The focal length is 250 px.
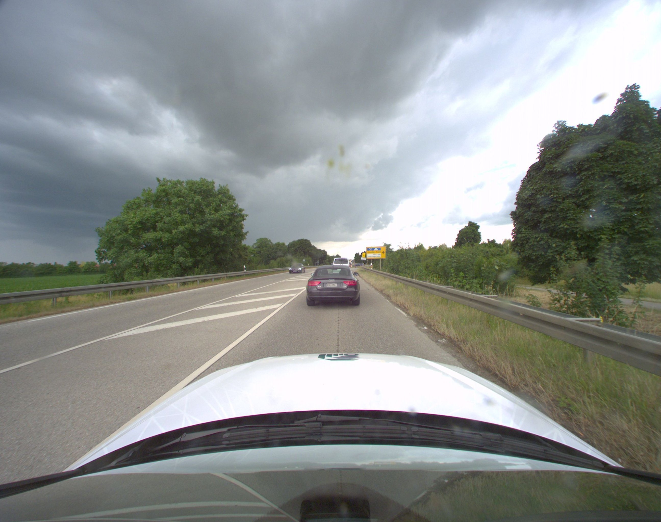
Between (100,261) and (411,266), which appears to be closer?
(411,266)

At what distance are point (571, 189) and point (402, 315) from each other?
788cm

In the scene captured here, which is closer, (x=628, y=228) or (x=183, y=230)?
(x=628, y=228)

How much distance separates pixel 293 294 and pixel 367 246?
20.7 meters

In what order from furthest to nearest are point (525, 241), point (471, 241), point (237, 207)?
point (471, 241)
point (237, 207)
point (525, 241)

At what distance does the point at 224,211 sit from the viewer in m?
21.6

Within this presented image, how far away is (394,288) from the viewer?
37.6ft

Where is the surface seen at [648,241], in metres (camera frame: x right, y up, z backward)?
(9.29, 0.53, -7.33)

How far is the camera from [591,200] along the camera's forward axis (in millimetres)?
8203

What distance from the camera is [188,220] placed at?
19949mm

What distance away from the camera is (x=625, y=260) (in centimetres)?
763

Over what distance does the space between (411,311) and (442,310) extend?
3.04ft

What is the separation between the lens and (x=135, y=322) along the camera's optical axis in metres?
6.47

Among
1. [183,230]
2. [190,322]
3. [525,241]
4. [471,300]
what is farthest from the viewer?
[183,230]

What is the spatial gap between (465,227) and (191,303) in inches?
1482

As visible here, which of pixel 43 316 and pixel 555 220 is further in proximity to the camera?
pixel 555 220

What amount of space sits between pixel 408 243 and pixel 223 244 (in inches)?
690

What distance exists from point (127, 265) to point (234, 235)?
8.54 meters

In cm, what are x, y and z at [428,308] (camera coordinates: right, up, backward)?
(249, -129, -661)

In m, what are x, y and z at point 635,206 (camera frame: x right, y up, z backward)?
(9.09, 1.57, -7.49)

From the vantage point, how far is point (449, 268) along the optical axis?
10.3m

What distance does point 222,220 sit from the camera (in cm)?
2163

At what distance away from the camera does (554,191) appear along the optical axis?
8.93 metres
